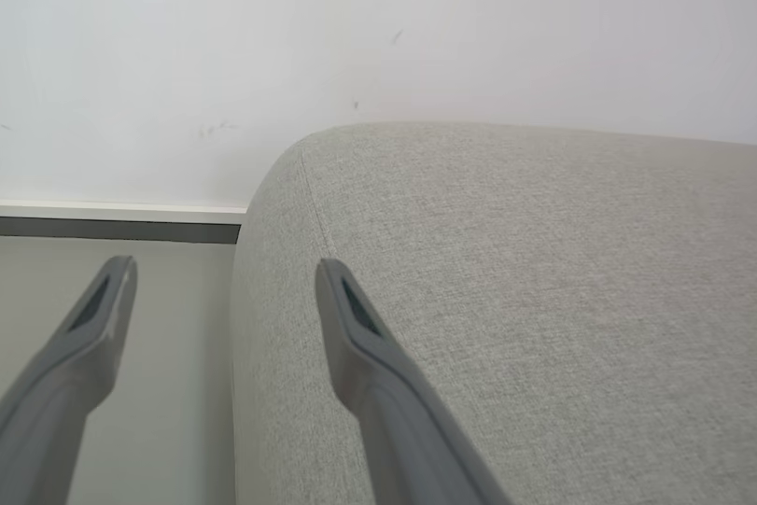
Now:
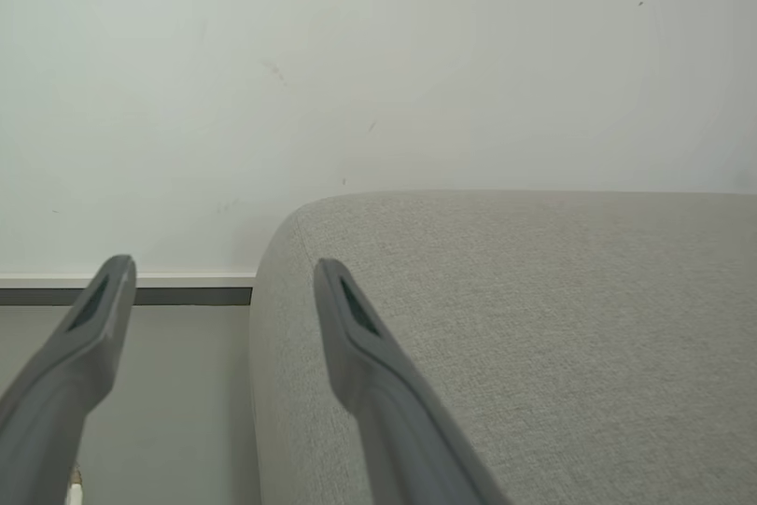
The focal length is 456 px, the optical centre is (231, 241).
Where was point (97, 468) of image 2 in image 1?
hidden
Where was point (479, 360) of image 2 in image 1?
[580, 405]
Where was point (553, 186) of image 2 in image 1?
[599, 127]
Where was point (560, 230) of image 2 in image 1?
[665, 194]
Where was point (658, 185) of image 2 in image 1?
[713, 135]
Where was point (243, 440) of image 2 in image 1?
[217, 405]
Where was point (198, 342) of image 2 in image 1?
[172, 286]
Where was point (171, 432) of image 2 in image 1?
[135, 394]
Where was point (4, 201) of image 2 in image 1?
out of view
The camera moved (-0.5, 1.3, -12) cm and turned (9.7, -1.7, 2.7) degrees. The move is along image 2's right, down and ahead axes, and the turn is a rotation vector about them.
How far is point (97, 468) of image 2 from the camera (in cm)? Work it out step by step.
In image 1: hidden, so can't triangulate
Depth ~ 59.0 cm
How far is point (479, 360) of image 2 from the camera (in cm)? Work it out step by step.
In image 1: (580, 405)
Lens distortion: too large to triangulate
Depth ~ 28.1 cm
